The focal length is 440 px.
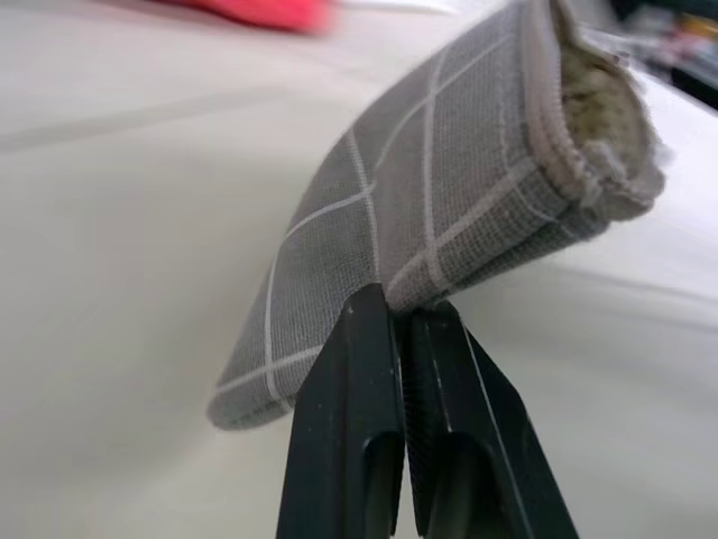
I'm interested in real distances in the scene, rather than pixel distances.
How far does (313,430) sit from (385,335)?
0.02m

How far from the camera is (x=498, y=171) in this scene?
0.207 ft

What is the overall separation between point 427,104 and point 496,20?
21mm

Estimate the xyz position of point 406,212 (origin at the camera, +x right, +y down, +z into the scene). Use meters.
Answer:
(0.009, -0.011, 0.085)

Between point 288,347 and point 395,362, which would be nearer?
point 395,362

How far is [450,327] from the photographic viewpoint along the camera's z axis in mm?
70

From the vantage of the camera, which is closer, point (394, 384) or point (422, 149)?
point (394, 384)

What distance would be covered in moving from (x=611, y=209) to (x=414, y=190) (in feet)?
0.12

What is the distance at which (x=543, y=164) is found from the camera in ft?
0.19

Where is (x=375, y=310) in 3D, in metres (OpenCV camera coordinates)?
(0.003, 0.007, 0.074)

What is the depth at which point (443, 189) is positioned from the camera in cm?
7.4

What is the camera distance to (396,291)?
7.7 centimetres

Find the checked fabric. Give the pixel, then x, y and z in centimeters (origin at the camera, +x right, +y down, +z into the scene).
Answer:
(426,191), at (1.2, -1.4, 8.0)

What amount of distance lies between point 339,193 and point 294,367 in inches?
1.99

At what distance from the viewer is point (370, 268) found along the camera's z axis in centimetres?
9.8

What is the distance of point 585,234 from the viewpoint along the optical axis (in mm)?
65

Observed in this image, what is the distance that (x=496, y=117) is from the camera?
0.07 meters
